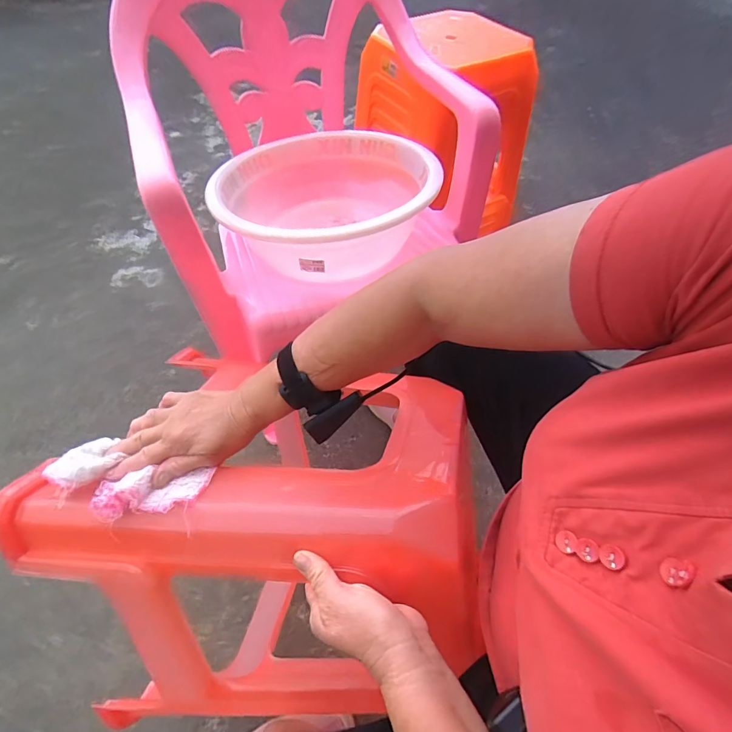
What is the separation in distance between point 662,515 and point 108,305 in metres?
1.371

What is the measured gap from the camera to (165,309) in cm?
122.0

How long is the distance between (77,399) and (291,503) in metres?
0.948

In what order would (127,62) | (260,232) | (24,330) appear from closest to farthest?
(260,232) → (127,62) → (24,330)

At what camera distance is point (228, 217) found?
60.2 cm

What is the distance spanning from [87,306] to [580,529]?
137.0 centimetres

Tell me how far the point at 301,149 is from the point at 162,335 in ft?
2.102

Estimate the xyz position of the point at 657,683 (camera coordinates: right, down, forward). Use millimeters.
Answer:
(123, 134, 173)

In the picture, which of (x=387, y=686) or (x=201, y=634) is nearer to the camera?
(x=387, y=686)

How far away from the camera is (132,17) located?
63.3 centimetres

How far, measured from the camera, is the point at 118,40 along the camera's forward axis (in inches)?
24.81

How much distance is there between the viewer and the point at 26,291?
1.230 m

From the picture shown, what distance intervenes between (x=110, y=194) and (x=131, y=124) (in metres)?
1.169

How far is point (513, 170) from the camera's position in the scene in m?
1.005

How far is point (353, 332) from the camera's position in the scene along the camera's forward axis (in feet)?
1.258

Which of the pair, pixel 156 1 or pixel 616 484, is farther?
pixel 156 1

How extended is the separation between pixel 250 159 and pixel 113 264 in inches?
32.07

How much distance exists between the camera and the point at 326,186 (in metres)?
0.852

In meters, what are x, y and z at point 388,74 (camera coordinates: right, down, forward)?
(0.048, -0.632, 0.886)

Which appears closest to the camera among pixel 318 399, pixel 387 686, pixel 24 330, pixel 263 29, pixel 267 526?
pixel 387 686

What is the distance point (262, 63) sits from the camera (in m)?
0.756

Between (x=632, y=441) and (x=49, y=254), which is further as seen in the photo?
(x=49, y=254)

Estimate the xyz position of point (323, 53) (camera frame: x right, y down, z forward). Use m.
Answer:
(-0.082, -0.606, 0.792)
